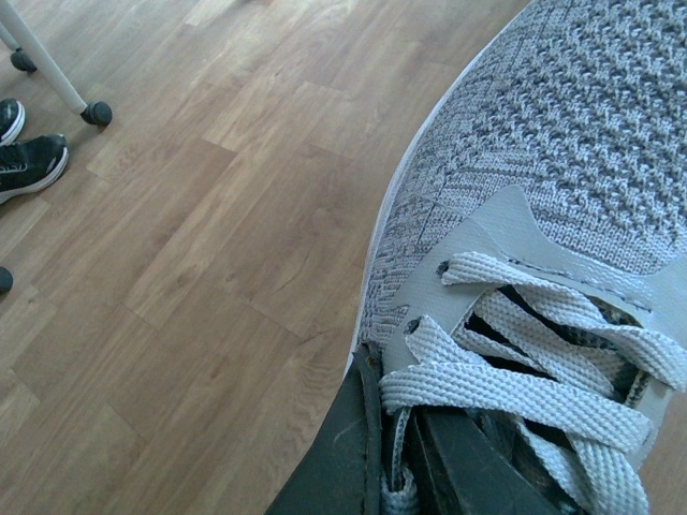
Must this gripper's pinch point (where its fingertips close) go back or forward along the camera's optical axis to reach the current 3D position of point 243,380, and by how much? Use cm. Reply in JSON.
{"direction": "forward", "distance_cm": 50.2}

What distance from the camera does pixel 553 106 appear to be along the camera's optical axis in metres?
0.10

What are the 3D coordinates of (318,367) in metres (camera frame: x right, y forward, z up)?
(-0.034, 0.582, -0.141)

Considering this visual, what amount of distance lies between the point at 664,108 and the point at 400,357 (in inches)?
3.12

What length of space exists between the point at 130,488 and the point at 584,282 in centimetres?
67.6

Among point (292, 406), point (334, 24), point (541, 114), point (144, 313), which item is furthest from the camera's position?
point (334, 24)

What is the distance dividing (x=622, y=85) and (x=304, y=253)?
23.00 inches

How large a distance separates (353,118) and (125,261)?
0.49 metres

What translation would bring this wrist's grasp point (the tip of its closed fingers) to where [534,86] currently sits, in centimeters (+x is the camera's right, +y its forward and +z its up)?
(3.8, 0.3, 6.5)

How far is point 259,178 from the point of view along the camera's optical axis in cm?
76.4

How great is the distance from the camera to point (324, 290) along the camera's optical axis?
0.63m

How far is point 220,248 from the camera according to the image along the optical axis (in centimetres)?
71.9

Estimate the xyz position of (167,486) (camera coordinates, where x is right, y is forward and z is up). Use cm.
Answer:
(-23.4, 56.8, -29.8)

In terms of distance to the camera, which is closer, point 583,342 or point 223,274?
point 583,342

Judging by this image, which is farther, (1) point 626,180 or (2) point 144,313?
(2) point 144,313

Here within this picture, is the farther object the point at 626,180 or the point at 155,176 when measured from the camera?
the point at 155,176

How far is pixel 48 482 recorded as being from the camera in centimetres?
62.0

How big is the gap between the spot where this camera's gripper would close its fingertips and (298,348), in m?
0.51

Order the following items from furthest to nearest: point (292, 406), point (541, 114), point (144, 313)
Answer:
1. point (144, 313)
2. point (292, 406)
3. point (541, 114)

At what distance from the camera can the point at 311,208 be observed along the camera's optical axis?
704 mm

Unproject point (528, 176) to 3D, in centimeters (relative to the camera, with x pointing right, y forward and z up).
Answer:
(4.1, 9.5, 2.0)

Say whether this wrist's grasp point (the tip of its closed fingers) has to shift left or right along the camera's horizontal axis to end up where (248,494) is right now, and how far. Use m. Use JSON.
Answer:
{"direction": "left", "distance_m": 0.128}

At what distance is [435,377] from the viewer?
71 millimetres

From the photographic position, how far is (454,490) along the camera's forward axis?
0.06 m

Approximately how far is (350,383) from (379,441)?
13 millimetres

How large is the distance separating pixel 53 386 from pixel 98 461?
0.17 meters

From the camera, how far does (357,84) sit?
808 mm
